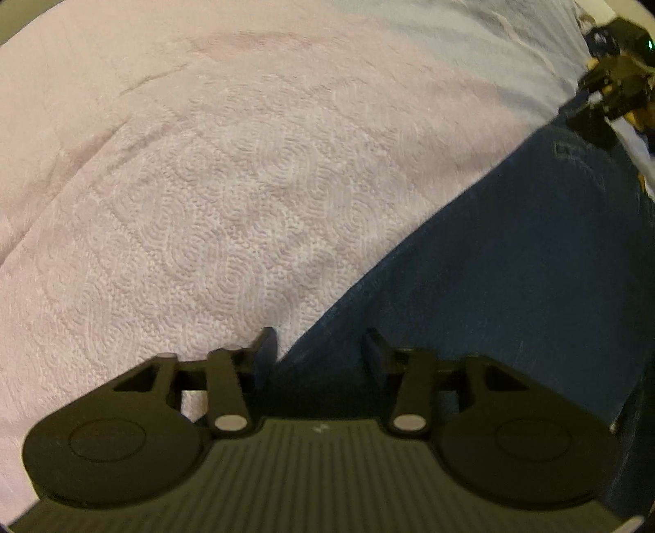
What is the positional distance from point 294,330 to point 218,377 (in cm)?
6.8

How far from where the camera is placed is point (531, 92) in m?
0.275

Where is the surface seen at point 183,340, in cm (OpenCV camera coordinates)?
(-7.1, 3.2, 13.7)

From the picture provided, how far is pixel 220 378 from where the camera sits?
0.278ft

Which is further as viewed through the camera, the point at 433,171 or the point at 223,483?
the point at 433,171

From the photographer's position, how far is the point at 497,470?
0.146 feet

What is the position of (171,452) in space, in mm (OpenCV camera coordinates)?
(-33, 37, 50)

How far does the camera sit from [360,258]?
0.167 meters

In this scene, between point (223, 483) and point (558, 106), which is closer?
point (223, 483)

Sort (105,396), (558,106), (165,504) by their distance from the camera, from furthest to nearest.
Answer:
(558,106)
(105,396)
(165,504)

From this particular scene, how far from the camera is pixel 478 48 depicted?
0.275m

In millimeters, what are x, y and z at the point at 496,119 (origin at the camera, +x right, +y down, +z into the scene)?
(165, -152, 235)

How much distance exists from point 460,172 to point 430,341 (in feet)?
0.426

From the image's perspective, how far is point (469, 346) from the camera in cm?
15.8

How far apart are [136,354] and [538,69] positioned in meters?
0.589

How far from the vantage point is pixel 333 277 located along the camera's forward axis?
16.1 cm

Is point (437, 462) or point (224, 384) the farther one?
point (224, 384)

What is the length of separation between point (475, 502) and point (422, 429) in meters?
0.023

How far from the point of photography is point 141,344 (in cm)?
13.1

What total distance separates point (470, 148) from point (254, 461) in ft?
0.819

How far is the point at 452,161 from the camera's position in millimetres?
202

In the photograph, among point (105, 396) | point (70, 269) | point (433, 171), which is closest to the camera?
point (105, 396)

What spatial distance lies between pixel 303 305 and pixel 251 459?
0.343 feet
